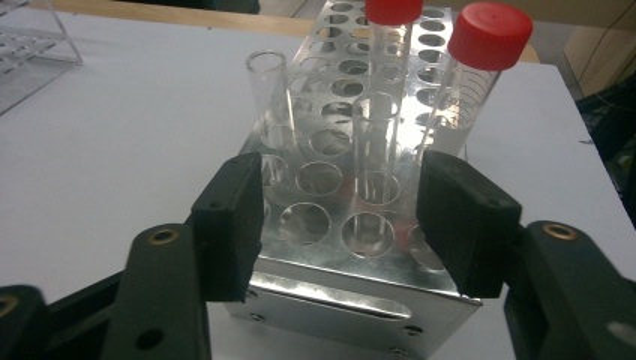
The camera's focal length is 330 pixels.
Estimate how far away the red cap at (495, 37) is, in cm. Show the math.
True size ≈ 2.0 cm
Endpoints: (456, 22), (523, 49)
Size in pixels = √((523 - 456)² + (49 - 22)²) = 72 px
Depth = focal length × true size / size in pixels = 330 × 2.0 / 72 = 9.2 cm
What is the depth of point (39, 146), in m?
0.26
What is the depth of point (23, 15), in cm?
43.7
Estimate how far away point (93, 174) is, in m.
0.24
